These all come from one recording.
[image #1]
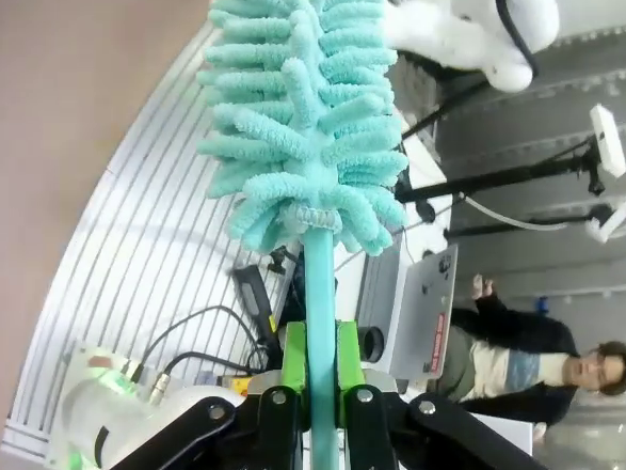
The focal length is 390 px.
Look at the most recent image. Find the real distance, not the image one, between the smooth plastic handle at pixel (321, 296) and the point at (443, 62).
approximately 77.3 centimeters
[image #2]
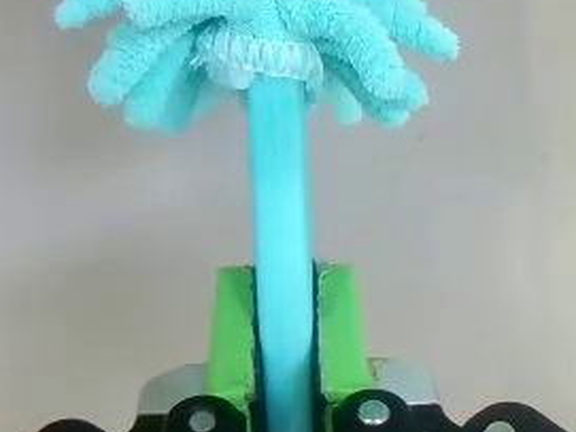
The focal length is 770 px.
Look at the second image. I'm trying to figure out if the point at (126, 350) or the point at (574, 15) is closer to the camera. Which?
the point at (126, 350)
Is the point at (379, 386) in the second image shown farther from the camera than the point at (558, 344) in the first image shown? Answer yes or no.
no
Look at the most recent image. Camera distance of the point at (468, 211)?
approximately 41.0 centimeters
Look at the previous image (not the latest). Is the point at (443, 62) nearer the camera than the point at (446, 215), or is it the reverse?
the point at (443, 62)
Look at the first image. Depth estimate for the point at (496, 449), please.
approximately 7.9 centimeters
